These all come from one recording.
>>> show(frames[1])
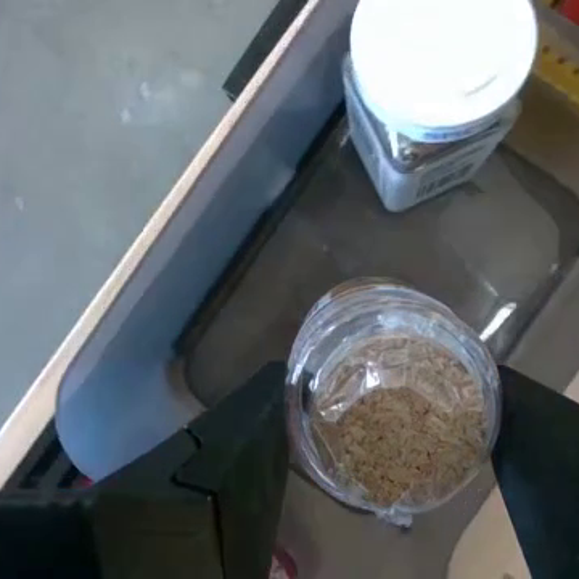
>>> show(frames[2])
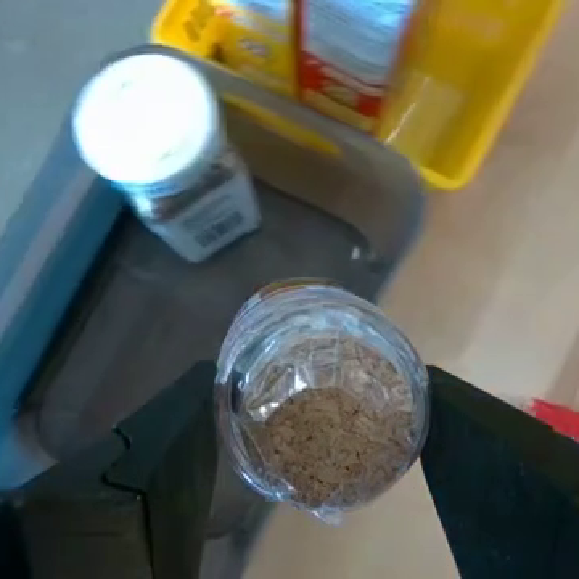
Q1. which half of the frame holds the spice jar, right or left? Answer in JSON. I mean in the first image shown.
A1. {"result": "right"}

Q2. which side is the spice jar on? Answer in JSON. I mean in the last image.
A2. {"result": "left"}

